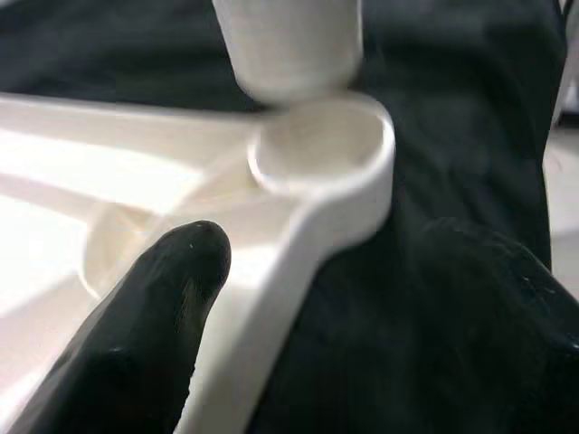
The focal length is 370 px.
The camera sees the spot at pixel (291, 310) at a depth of 12.5 centimetres.
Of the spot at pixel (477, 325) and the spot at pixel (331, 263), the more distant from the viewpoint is the spot at pixel (331, 263).
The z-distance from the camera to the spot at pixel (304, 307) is 12.9 centimetres.
